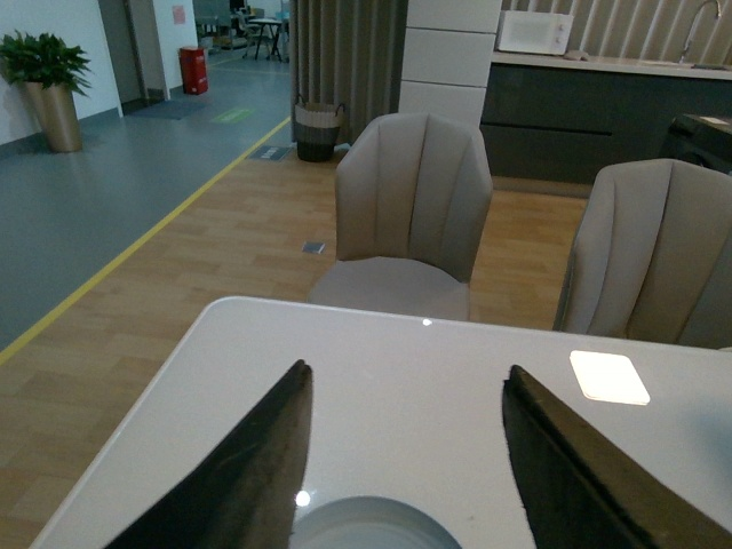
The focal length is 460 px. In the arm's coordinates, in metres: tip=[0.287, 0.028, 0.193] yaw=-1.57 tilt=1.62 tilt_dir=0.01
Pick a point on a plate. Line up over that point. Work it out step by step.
Plate: pixel (373, 526)
Where the gripper would land: below the image
Offset right in the image ≈ 0.014 m
Offset up in the image ≈ 0.204 m
Image right, in the arm's axes = (cos(yaw), sin(yaw)) = (cos(-1.57), sin(-1.57)) = (0.001, -1.000)
Image up, in the arm's axes = (-sin(yaw), cos(yaw)) = (1.000, 0.001)
Move = offset right × image right + offset up × image up = 0.014 × (0.001, -1.000) + 0.204 × (1.000, 0.001) = (0.204, -0.014) m
New position = tip + move = (0.287, 0.028) + (0.204, -0.014) = (0.491, 0.014) m
Distance to move = √(0.204² + (-0.014)²) = 0.204 m
Lined up already (within 0.02 m)? 0.204 ≥ 0.02, so no
